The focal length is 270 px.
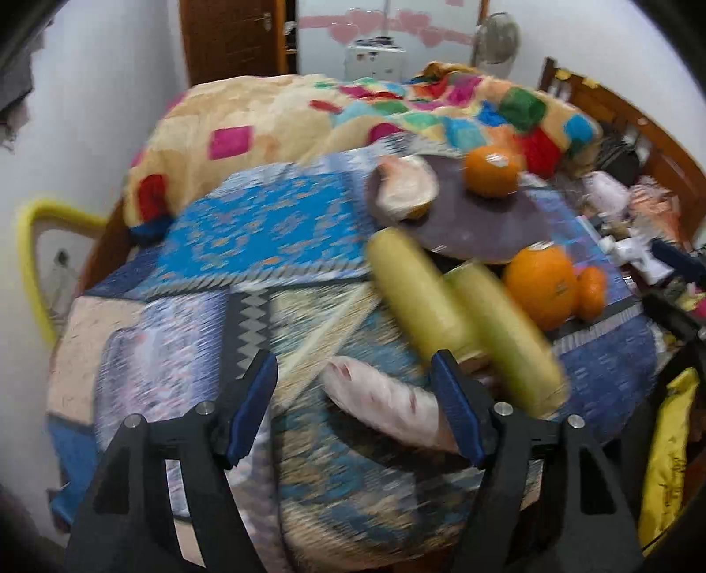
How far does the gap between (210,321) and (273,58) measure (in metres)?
2.517

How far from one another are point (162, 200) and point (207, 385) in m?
0.503

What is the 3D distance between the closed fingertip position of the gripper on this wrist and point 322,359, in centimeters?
4.0

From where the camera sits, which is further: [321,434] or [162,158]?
[162,158]

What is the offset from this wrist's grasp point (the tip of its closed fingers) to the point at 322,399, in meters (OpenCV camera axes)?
(-0.018, 0.032, 0.017)

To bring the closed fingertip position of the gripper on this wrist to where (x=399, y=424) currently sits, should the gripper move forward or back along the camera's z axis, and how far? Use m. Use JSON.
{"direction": "back", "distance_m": 0.023}

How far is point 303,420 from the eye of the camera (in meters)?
0.138

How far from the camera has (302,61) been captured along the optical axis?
139.5 centimetres

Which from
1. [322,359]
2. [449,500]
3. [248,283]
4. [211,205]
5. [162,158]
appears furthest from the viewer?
[162,158]

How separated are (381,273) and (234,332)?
0.109m

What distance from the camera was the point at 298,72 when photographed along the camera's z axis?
1.460 meters

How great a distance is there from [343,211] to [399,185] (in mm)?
59

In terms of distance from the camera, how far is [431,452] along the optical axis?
125 millimetres

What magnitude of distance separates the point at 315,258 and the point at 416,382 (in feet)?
0.404

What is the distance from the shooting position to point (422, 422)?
0.103 meters

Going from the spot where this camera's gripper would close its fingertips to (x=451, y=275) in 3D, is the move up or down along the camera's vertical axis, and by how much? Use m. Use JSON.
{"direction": "up", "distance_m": 0.041}

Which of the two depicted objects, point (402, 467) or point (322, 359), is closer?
point (402, 467)

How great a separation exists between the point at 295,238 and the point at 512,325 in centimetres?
18.3

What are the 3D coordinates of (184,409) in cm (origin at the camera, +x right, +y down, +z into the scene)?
(-10.8, 8.0, 13.5)

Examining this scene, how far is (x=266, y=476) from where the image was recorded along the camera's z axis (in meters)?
0.113

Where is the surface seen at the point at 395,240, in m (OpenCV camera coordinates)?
(0.029, -0.030, 0.186)

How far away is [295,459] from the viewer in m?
0.123

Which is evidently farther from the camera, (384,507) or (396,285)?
(396,285)

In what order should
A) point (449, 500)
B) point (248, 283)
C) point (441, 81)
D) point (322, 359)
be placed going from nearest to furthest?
point (449, 500) → point (322, 359) → point (248, 283) → point (441, 81)

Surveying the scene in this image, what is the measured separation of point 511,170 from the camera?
229 mm

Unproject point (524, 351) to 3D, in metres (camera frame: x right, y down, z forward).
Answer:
(0.093, 0.036, 0.123)

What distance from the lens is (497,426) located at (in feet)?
0.216
